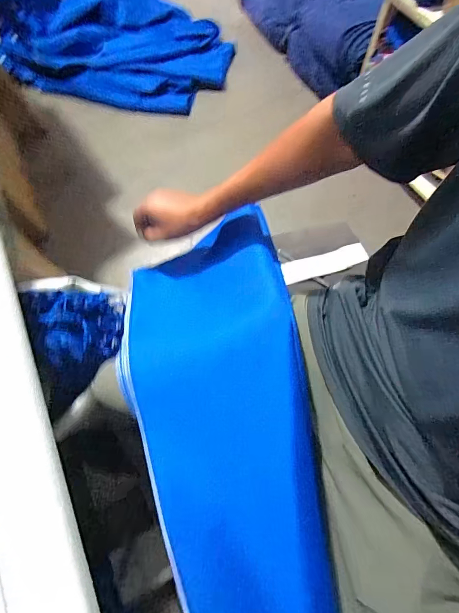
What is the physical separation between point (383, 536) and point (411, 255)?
0.331 m

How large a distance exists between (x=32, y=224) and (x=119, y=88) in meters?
0.652

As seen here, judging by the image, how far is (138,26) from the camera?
4.839 ft

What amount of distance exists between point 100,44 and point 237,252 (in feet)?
4.643

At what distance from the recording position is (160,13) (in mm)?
1473

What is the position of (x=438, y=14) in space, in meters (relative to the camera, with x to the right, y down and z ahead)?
(0.518, -0.725, 0.786)

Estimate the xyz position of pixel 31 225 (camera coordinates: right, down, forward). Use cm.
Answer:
(-62.9, -26.3, 114.4)

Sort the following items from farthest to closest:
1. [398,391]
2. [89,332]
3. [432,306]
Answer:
[89,332]
[398,391]
[432,306]

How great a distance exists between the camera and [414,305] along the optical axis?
0.357m

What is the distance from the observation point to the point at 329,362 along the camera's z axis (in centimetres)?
48.6

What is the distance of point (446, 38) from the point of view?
0.809 ft

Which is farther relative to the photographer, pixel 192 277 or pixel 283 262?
pixel 283 262

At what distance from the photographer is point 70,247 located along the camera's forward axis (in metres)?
1.224

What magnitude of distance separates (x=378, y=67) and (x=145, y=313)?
461mm

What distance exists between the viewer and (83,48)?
1.376 m

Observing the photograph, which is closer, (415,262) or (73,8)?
(415,262)

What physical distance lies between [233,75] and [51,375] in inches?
60.03

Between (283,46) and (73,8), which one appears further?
(283,46)

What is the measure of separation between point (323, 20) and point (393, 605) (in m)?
1.598

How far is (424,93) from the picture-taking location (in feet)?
0.885

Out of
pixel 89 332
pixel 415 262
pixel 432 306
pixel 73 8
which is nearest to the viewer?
pixel 432 306

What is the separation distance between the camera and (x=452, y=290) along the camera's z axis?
30.5 centimetres

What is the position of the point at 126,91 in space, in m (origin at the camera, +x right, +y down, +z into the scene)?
(-0.406, -0.848, 1.347)
